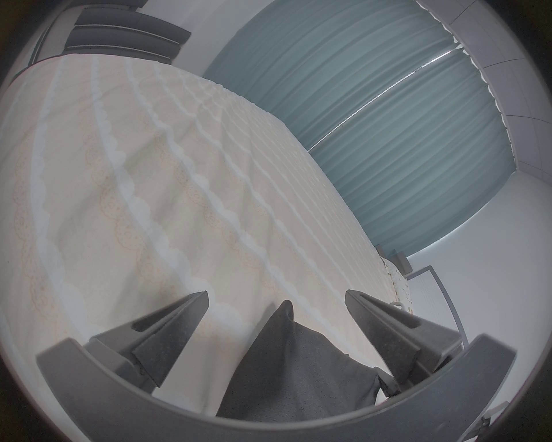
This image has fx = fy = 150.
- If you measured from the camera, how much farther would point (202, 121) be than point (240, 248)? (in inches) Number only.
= 2.7
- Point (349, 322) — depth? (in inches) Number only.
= 9.3
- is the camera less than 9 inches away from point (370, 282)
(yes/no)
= no
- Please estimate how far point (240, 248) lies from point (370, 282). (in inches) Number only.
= 22.9
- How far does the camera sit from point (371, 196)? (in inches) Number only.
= 53.0
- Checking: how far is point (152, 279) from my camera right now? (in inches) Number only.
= 3.0
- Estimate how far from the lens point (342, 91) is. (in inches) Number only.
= 39.4
